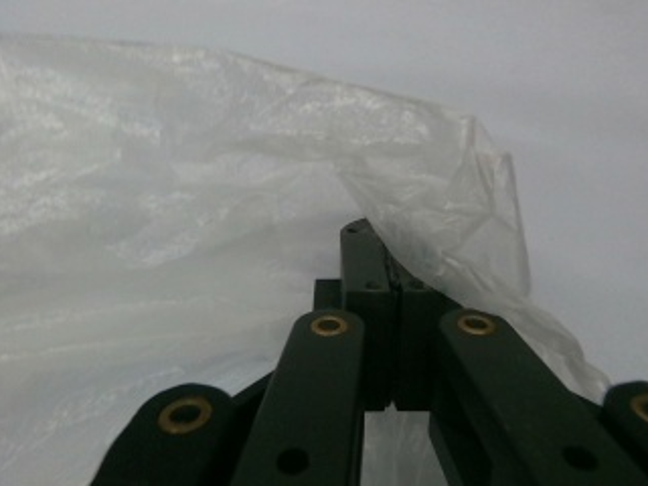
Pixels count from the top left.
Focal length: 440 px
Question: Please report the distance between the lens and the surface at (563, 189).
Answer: approx. 119 mm

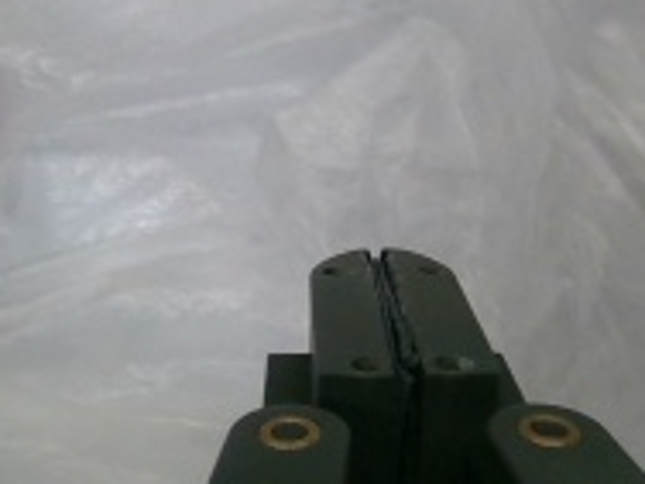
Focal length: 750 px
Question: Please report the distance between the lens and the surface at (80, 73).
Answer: approx. 166 mm

